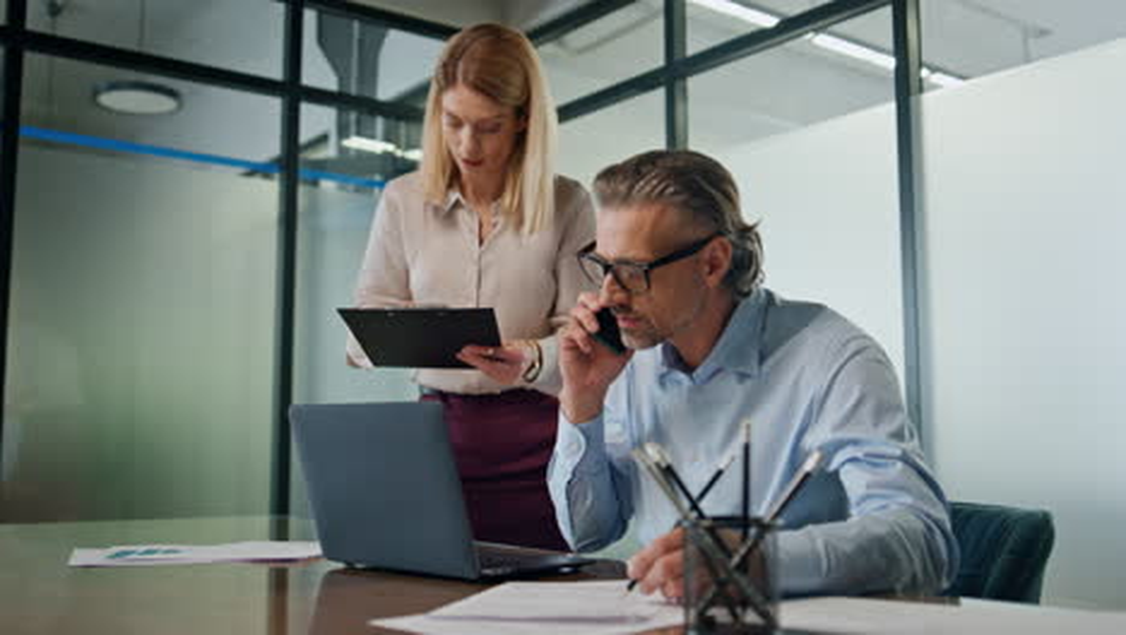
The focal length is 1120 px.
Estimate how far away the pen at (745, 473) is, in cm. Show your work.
Edges: (745, 422), (744, 538)
True size parallel to the image plane: about 8.7 cm
Size in pixels = sqrt((745 - 744)^2 + (538 - 422)^2) = 116 px
Depth = focal length * true size / size in pixels = 1120 * 8.7 / 116 = 84.0 cm
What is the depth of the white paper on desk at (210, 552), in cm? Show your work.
Edges: (68, 557), (321, 551)
True size parallel to the image plane: about 37.7 cm
Size in pixels = sqrt((321 - 68)^2 + (557 - 551)^2) = 253 px
Depth = focal length * true size / size in pixels = 1120 * 37.7 / 253 = 166.9 cm
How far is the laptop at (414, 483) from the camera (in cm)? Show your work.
Edges: (328, 559), (593, 559)
True size parallel to the image plane: about 32.5 cm
Size in pixels = 593 - 328 = 265 px
Depth = focal length * true size / size in pixels = 1120 * 32.5 / 265 = 137.4 cm
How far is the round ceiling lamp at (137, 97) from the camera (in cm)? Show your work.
Edges: (93, 97), (181, 97)
True size parallel to the image plane: about 39.5 cm
Size in pixels = 181 - 93 = 88 px
Depth = focal length * true size / size in pixels = 1120 * 39.5 / 88 = 502.7 cm
